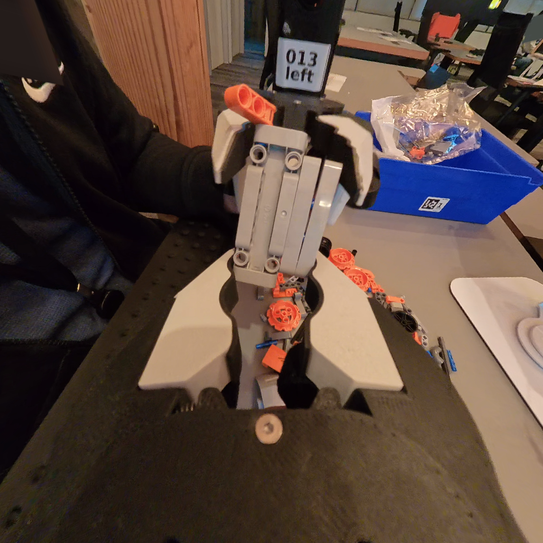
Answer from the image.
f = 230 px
### Quick one: the surface at (33, 314) nearer the lens than the surface at (384, 432)?
Options: No | Yes
No

### Is it the case that the surface at (205, 482) is closer to the camera than the surface at (355, 341)?
Options: No | Yes
Yes

### Tell me if the surface at (248, 57) is farther away than the surface at (193, 521).
Options: Yes | No
Yes

